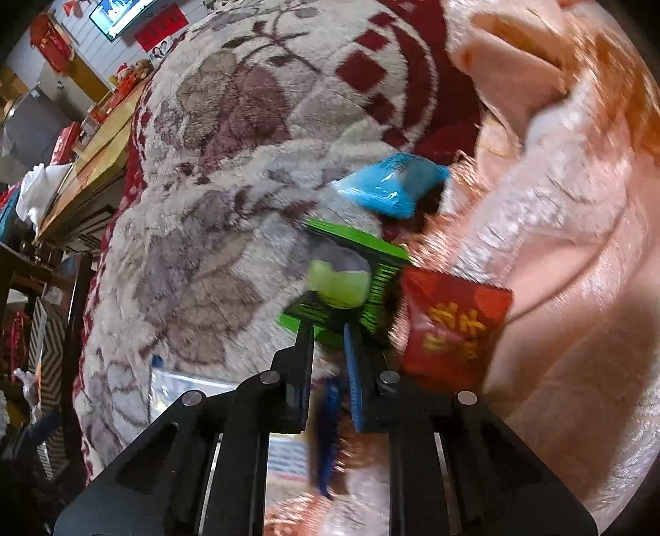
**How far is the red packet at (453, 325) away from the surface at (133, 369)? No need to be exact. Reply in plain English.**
The 3D distance between the red packet at (453, 325) and the surface at (133, 369) comes to 22 cm.

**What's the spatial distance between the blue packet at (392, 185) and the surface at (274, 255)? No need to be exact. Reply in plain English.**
The distance separating the blue packet at (392, 185) and the surface at (274, 255) is roughly 8 cm.

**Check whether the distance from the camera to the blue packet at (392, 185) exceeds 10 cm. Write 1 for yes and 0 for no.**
1

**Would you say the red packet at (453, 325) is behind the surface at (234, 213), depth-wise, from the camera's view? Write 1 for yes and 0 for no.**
0

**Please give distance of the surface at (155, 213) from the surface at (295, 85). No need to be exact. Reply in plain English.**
Between the surface at (155, 213) and the surface at (295, 85), the distance is 17 cm.

